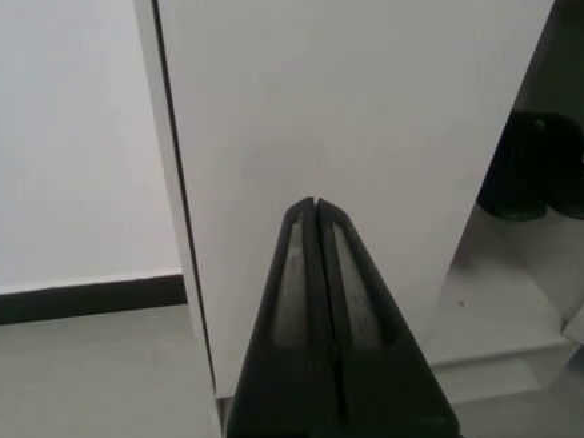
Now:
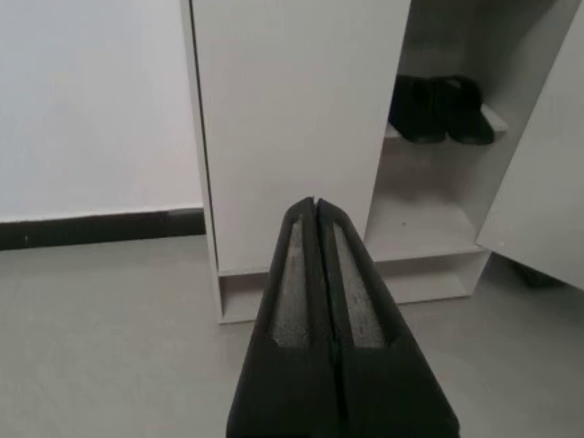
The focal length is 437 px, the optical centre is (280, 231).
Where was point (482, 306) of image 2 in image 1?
[556, 401]
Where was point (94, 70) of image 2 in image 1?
[32, 107]
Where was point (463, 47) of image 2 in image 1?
[543, 67]
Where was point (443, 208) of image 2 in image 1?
[510, 280]
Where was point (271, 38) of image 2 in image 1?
[296, 82]
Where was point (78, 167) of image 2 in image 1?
[23, 231]
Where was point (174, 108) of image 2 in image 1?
[149, 155]
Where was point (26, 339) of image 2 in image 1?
out of view
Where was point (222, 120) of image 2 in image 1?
[210, 214]
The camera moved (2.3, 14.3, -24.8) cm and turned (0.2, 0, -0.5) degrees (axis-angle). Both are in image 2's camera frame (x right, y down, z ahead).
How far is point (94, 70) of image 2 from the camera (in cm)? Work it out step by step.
In image 1: (32, 107)
Lens distortion: small
Corrected for the turn = (32, 107) rotated by (-0.2, 0, 0.5) degrees = (33, 106)
Shift in x = 33 - 94 = -61 px
Pixels from centre = 33 - 280 = -247 px
Depth = (focal length * move right - pixels from centre * move ahead) / shift = (437 * 2.3 - (-247) * (-24.8)) / (-61) = (1005.1 - 6125.6) / (-61) = -5120.5 / (-61) = 83.9 cm
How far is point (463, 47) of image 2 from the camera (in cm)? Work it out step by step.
In image 1: (543, 67)
Lens distortion: small
Corrected for the turn = (543, 67) rotated by (-0.2, 0, 0.5) degrees = (544, 71)
Shift in x = 544 - 463 = 81 px
Pixels from centre = 544 - 280 = 264 px
Depth = (focal length * move right - pixels from centre * move ahead) / shift = (437 * 2.3 - 264 * (-24.8)) / 81 = (1005.1 - (-6547.2)) / 81 = 7552.3 / 81 = 93.2 cm
